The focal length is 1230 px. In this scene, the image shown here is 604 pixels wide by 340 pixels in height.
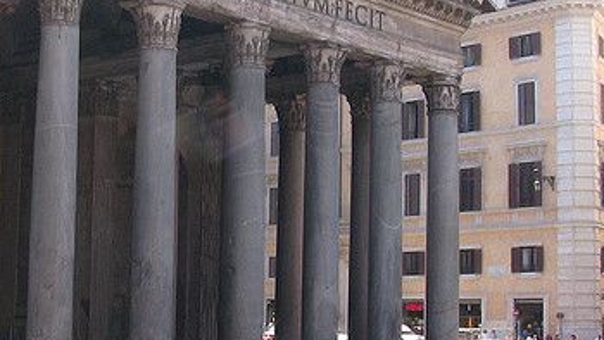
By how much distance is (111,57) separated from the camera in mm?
29913

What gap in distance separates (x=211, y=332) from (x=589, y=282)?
14.4m

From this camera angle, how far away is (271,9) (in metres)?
25.7

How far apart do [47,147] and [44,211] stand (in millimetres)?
1101

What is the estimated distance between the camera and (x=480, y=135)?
43190 mm

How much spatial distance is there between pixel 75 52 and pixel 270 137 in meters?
26.1

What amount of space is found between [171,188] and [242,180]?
2.53 m

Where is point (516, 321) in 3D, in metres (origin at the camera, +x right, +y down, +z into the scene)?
(7.09, 5.03, 41.58)

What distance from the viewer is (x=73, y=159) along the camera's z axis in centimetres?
2109

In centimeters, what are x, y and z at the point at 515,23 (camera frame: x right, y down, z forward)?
(727, -502, 4292)

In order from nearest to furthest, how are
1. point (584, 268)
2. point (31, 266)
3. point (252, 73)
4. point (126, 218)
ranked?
point (31, 266) → point (252, 73) → point (126, 218) → point (584, 268)

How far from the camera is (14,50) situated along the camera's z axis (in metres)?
30.7

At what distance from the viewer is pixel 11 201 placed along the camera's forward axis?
30794mm

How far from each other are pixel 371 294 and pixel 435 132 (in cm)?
466

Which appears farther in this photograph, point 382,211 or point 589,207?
point 589,207

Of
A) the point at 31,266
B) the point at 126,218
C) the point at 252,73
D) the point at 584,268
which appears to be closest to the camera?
the point at 31,266

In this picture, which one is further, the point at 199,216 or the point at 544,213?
the point at 544,213

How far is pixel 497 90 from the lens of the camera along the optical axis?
43042 millimetres

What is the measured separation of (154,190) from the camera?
2267 cm

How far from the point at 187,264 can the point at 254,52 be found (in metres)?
9.10

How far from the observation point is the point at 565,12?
4184 cm

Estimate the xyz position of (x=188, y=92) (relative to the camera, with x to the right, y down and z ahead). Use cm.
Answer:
(-295, -203, 3218)
